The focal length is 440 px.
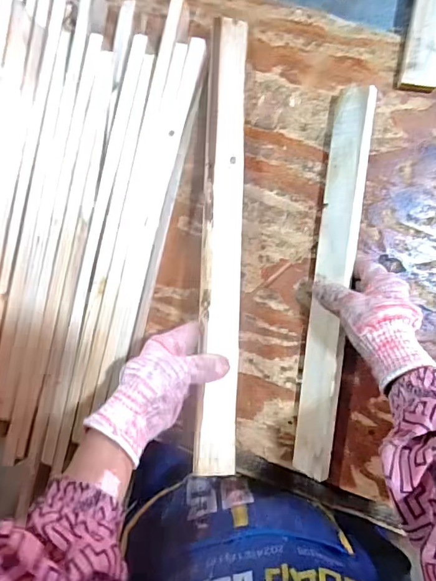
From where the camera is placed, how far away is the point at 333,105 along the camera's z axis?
0.507 metres

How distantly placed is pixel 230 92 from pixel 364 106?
0.471ft

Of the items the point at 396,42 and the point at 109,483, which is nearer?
the point at 109,483

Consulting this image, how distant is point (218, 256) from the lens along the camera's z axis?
0.460 meters

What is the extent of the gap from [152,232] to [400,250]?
280 mm

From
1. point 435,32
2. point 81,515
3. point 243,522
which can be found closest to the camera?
point 81,515

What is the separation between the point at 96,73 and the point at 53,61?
52mm

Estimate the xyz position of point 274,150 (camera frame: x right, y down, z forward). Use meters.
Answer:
(0.066, -0.162, 0.515)

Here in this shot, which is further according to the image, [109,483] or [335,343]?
[335,343]

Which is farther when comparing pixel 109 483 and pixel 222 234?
pixel 222 234

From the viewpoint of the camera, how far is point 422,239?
0.504m

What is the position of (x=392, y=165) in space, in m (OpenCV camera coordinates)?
(0.198, -0.142, 0.504)

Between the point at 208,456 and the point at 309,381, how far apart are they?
141mm

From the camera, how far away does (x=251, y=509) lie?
17.91 inches

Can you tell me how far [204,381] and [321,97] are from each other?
34.6 cm

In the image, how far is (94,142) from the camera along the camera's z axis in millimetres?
498

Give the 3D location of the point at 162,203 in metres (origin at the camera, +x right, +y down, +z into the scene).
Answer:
(-0.061, -0.097, 0.490)

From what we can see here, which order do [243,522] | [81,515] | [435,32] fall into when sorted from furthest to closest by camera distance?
[435,32]
[243,522]
[81,515]

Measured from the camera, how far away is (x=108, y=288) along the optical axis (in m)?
0.496

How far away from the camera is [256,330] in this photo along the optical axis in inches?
20.49

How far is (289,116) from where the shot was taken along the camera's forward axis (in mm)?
515

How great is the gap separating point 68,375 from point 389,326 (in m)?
0.346

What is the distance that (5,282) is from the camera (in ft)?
1.662
